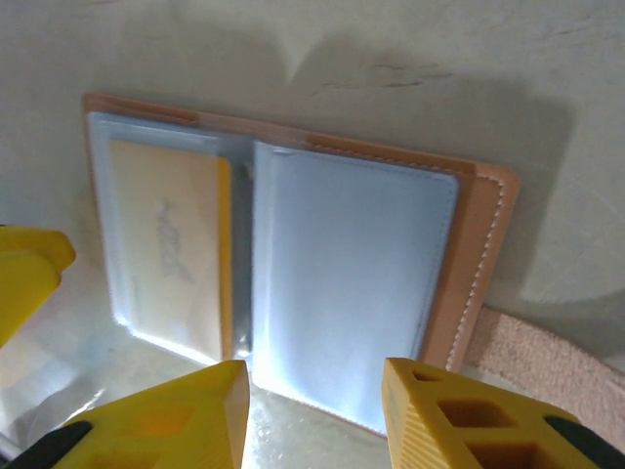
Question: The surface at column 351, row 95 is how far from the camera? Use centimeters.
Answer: 10.9cm

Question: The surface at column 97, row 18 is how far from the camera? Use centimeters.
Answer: 14.0cm

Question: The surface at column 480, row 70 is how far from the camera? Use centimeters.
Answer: 9.3cm

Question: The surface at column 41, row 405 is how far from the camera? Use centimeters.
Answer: 28.3cm

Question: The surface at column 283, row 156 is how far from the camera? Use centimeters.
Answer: 11.6cm

